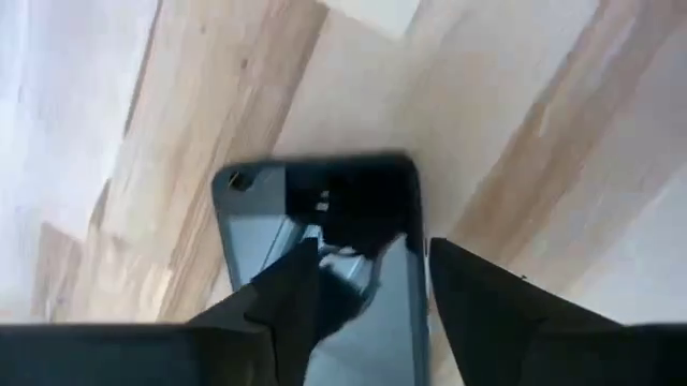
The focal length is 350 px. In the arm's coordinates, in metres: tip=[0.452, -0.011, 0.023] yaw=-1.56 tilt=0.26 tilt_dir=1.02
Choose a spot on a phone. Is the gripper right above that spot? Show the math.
Phone: at (341, 202)
Spot straight below the gripper: (382, 246)
Offset right in the image ≈ -0.014 m
Offset up in the image ≈ 0.015 m
Image right, in the arm's axes = (cos(yaw), sin(yaw)) = (cos(-1.56), sin(-1.56)) = (0.011, -1.000)
Image up, in the arm's axes = (-sin(yaw), cos(yaw)) = (1.000, 0.011)
Move = offset right * image right + offset up * image up = -0.014 * (0.011, -1.000) + 0.015 * (1.000, 0.011) = (0.015, 0.014) m
New position = tip + move = (0.452, -0.011) + (0.015, 0.014) = (0.467, 0.003) m
Length of the move = sqrt(0.015^2 + 0.014^2) = 0.021 m
Lined up (within 0.02 m)? 0.021 >= 0.02, so no
